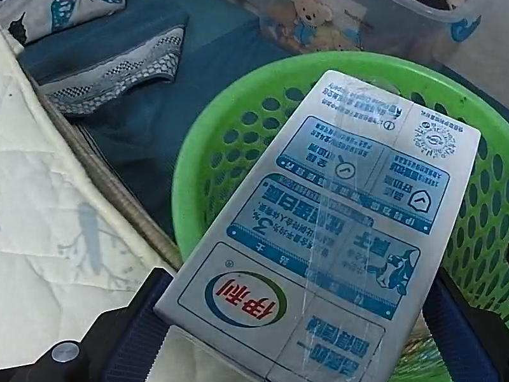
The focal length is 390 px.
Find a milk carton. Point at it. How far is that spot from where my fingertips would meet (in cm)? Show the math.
Where the fingertips would meet: pixel (295, 273), depth ≈ 13.1 cm
Milk carton: pixel (309, 279), depth ≈ 10.1 cm
Forward = object depth - fingertip depth = 10.1 - 13.1 = -3.0 cm
Right of the fingertips ≈ 0.4 cm
Down from the fingertips ≈ -0.6 cm
Total distance = sqrt(forward^2 + right^2 + down^2) = sqrt((-3.0)^2 + 0.4^2 + (-0.6)^2) = 3.1 cm
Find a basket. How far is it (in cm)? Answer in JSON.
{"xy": [507, 201], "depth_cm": 29.0}
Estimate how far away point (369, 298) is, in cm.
9.8
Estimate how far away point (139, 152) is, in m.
0.611
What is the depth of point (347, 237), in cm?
10.8
